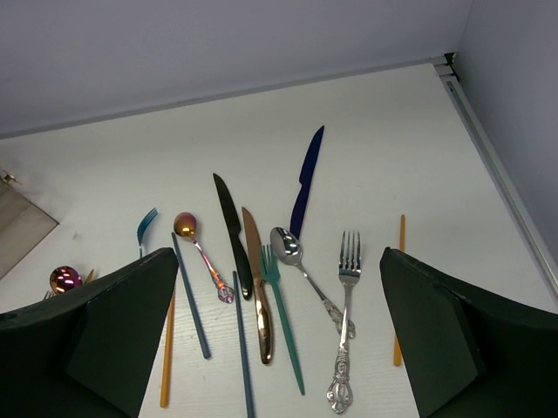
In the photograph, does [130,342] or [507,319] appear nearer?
[507,319]

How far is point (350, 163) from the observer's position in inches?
20.14

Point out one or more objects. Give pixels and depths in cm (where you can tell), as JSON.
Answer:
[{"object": "silver fork", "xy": [346, 314], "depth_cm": 39.5}, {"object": "pink spoon", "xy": [64, 279], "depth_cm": 45.7}, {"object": "orange chopstick", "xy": [398, 352]}, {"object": "blue fork", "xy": [142, 227], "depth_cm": 50.0}, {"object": "iridescent spoon", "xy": [185, 226], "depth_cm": 48.2}]

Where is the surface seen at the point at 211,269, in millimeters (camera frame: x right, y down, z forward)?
(-85, 81, 452)

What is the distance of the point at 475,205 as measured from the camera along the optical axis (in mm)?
443

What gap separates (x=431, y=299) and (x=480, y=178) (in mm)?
437

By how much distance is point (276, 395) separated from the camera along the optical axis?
366 millimetres

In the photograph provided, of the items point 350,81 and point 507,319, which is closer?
point 507,319

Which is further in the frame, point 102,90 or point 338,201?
point 102,90

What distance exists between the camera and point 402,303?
0.122m

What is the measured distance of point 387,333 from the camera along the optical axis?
1.248 feet

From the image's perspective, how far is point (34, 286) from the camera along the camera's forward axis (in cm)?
48.9

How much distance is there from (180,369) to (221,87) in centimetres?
48.8

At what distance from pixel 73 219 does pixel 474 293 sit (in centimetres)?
58.6

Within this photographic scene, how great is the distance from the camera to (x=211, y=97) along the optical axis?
652 millimetres

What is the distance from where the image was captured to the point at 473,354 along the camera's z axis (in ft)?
0.252

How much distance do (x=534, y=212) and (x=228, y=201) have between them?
41.5cm

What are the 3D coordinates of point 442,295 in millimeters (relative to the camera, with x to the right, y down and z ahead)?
(45, 24, 92)
